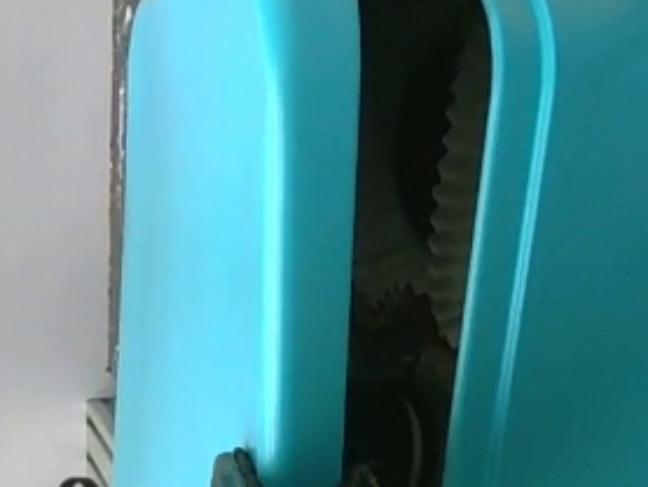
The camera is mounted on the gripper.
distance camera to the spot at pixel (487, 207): 5.1 in
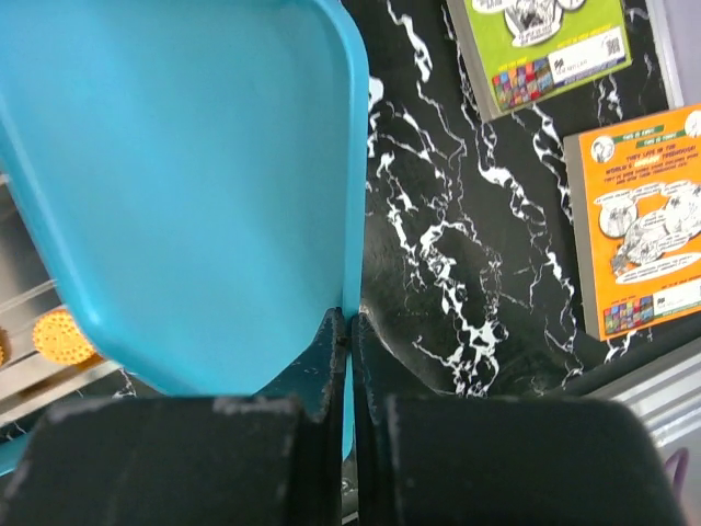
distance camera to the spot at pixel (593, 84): 15.0 in
